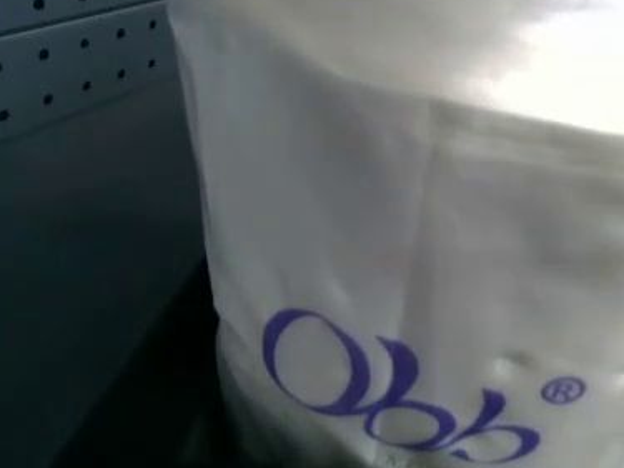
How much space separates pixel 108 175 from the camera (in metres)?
0.282

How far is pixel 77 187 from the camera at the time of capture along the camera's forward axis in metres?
0.272

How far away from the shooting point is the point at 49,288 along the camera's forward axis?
0.223 m

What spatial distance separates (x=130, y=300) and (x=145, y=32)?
0.629 ft

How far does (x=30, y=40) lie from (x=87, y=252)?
116 millimetres

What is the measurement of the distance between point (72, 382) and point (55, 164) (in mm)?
130

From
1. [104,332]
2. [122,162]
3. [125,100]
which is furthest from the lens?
[125,100]

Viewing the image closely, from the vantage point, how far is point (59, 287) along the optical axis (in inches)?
8.81

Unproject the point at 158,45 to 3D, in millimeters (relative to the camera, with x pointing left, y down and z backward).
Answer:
(94, -118, -354)

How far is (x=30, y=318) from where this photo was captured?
8.32 inches

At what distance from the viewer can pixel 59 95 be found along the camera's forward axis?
1.012ft

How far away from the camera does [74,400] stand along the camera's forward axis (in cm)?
18.8

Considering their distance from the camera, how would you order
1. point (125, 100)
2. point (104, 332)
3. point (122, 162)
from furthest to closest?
point (125, 100) → point (122, 162) → point (104, 332)

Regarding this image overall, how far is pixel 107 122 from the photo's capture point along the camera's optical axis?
0.319m

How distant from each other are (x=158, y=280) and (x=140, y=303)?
0.54 inches

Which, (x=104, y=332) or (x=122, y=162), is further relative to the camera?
(x=122, y=162)

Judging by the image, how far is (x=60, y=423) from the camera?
0.595 feet

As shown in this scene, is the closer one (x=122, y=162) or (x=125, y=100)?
(x=122, y=162)

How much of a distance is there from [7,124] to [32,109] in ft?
0.048

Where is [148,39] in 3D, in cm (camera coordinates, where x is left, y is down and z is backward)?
(9.7, -11.9, -34.7)

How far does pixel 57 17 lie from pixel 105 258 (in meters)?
0.135

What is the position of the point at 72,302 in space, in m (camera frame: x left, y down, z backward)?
(0.089, 0.026, -0.220)
